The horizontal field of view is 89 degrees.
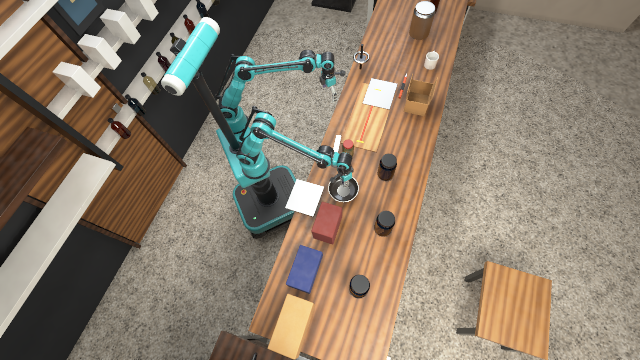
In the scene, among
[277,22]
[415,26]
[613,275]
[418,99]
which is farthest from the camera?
[277,22]

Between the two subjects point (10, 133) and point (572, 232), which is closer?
point (10, 133)

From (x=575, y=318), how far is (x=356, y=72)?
2462mm

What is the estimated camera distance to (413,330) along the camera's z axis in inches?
97.31

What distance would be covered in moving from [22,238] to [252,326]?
139.4cm

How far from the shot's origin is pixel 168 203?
3.059 metres

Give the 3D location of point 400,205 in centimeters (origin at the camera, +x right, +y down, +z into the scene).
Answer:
(47.3, 15.0, 190.6)

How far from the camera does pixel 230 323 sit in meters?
2.576

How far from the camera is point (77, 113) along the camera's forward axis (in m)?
2.013

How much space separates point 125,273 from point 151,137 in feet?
3.938

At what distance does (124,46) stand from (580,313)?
12.687ft

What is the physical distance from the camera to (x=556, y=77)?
3.392 meters

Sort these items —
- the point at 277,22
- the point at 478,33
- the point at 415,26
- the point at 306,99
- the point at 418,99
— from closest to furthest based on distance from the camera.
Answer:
1. the point at 418,99
2. the point at 415,26
3. the point at 306,99
4. the point at 478,33
5. the point at 277,22

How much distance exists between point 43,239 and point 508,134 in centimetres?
370.1

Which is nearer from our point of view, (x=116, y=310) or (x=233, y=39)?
(x=116, y=310)

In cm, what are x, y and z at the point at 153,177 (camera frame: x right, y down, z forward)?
(-145.0, -2.2, 282.5)

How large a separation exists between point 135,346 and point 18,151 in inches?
67.56

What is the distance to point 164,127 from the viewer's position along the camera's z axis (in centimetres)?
288.2

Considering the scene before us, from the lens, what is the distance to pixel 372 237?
6.022 feet

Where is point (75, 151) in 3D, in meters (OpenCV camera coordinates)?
(-1.559, -0.182, 2.069)

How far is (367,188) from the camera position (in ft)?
6.447

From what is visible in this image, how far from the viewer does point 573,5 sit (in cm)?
351.1

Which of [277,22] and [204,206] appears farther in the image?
[277,22]
